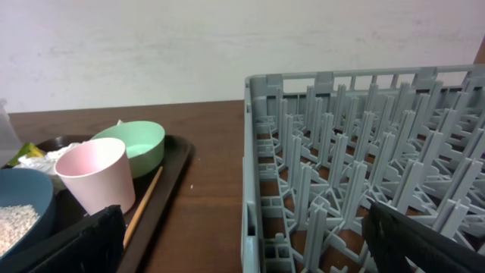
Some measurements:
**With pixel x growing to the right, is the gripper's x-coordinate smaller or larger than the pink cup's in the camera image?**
larger

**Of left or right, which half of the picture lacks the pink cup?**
right

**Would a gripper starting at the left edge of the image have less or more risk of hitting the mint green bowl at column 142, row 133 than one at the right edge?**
more

